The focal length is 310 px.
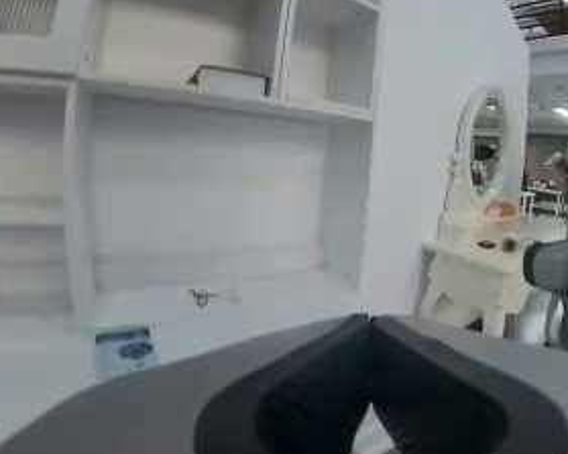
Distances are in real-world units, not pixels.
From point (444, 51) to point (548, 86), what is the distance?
11.385 ft

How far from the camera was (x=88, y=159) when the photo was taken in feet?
2.506

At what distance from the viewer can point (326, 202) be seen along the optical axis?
1.043m

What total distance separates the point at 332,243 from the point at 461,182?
86.8 cm

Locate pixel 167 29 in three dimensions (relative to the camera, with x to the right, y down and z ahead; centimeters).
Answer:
(-33.8, -50.4, 73.0)

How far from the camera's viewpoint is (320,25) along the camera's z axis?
2.862 ft

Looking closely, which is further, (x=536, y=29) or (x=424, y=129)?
(x=536, y=29)

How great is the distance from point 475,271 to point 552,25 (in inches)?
162.60

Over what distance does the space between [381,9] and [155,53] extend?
636mm

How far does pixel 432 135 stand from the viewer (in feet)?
4.223

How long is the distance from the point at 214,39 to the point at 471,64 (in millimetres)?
1388

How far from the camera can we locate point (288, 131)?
959 millimetres

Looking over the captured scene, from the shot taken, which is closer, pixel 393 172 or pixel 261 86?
pixel 261 86

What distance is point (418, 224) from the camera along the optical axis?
1.382m

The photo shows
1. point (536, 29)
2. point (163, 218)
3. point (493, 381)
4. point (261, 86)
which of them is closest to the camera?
point (493, 381)

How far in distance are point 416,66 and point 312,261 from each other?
948 millimetres

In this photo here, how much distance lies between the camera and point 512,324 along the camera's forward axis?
6.284 ft

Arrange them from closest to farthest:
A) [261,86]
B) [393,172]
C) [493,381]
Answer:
[493,381] < [261,86] < [393,172]

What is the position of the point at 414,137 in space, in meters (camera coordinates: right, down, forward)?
(0.569, -0.394, 1.233)

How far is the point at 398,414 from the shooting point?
9.4cm

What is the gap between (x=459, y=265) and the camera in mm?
1270

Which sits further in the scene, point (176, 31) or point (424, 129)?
point (424, 129)

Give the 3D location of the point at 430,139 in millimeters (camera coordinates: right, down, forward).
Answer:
(679, -406, 1284)
